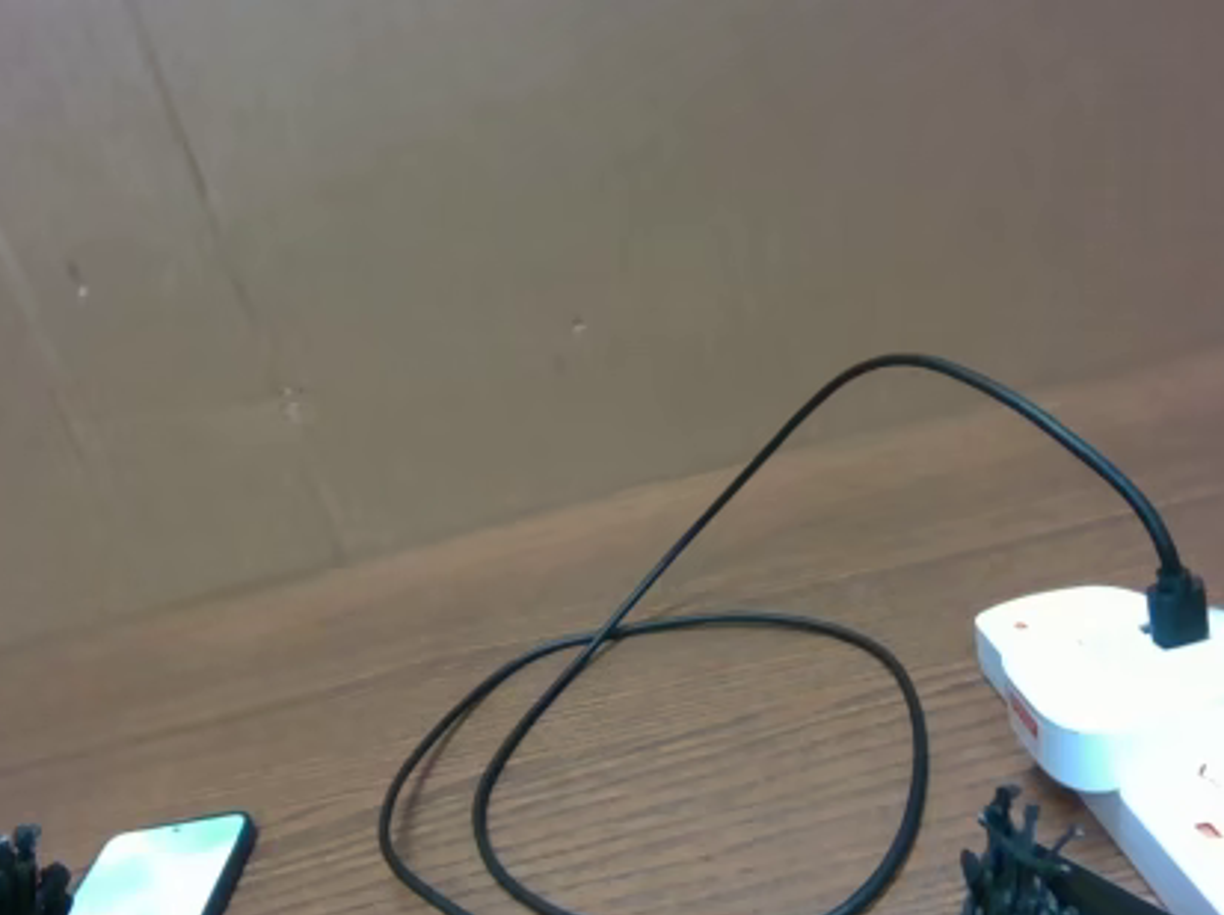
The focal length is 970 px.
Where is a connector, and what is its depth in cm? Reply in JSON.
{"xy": [1178, 593], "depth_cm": 27.5}
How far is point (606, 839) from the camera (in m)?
0.362
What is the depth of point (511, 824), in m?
0.384
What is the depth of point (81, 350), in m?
0.619
